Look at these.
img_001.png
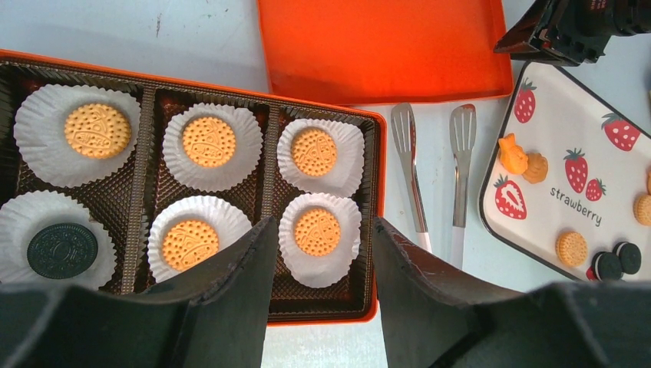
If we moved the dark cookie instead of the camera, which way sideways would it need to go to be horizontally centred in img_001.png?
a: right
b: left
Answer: a
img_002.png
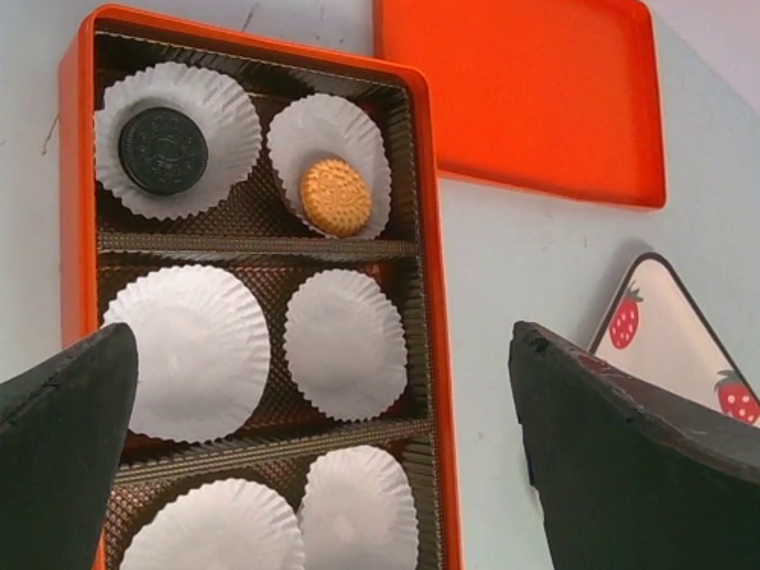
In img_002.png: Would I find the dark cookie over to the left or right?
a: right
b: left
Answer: b
